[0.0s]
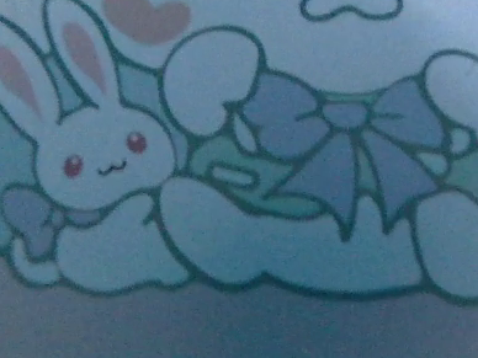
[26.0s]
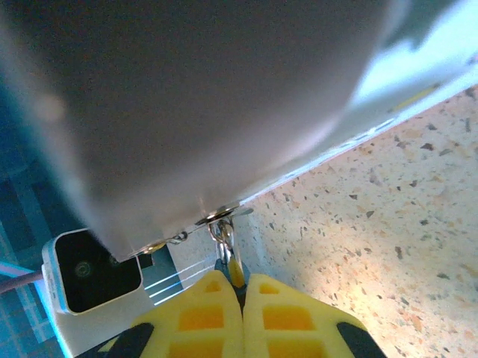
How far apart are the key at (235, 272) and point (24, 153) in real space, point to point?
0.534 m
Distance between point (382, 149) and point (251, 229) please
0.106 m
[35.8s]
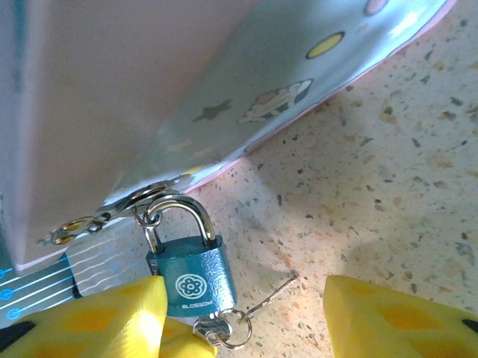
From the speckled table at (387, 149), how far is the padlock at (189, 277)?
0.070 m
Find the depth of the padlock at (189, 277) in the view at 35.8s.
0.093 m
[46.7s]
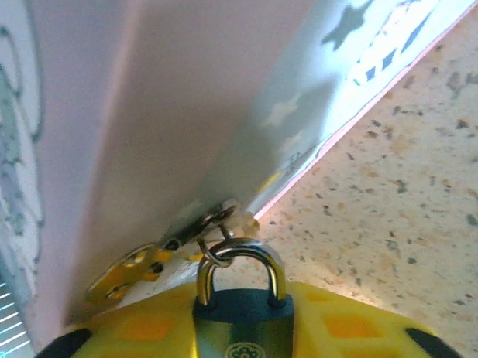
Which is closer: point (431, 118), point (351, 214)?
point (431, 118)
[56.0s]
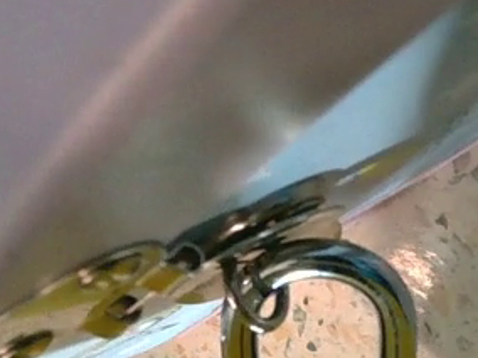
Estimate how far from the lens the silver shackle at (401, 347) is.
0.076 m
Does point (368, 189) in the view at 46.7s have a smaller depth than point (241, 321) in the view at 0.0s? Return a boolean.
false
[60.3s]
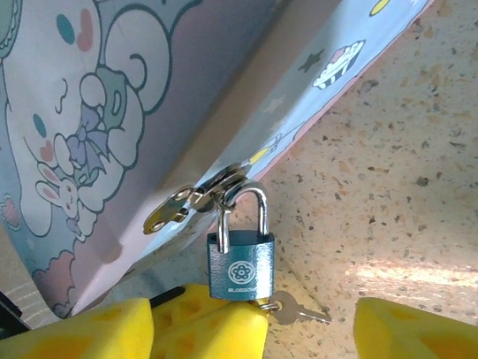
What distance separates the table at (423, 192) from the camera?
0.113 m
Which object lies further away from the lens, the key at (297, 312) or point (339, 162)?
the key at (297, 312)
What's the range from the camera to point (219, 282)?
0.125 m
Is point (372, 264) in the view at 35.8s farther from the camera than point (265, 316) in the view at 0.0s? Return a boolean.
true
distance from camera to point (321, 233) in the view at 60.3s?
0.141 m
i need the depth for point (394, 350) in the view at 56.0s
0.076 m
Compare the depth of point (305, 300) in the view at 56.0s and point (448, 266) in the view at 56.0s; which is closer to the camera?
point (448, 266) in the view at 56.0s
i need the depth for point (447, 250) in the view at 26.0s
0.074 m
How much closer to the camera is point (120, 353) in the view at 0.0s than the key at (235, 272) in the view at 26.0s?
0.038 m
